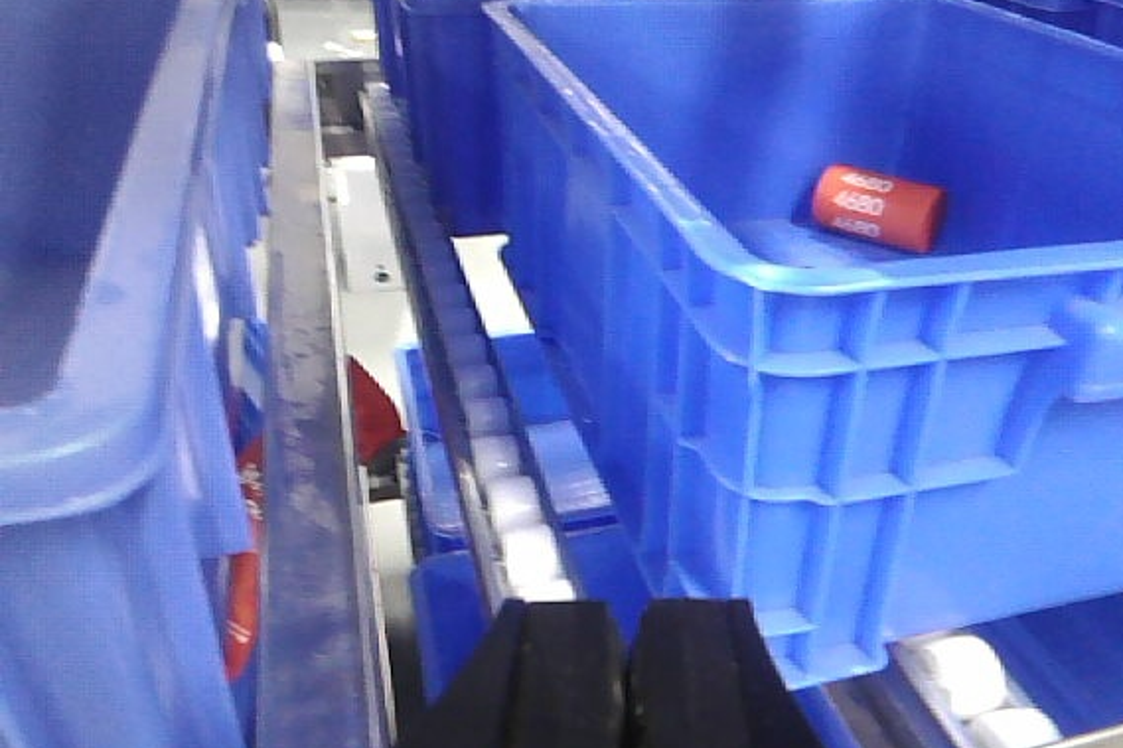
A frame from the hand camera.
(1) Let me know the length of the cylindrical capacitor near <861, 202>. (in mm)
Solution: 94 millimetres
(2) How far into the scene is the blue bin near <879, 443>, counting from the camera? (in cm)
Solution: 30.4 centimetres
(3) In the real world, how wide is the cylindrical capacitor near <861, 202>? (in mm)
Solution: 44 millimetres
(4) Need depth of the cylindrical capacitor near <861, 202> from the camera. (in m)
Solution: 0.686 metres
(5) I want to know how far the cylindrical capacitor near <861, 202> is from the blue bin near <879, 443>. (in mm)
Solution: 420 millimetres
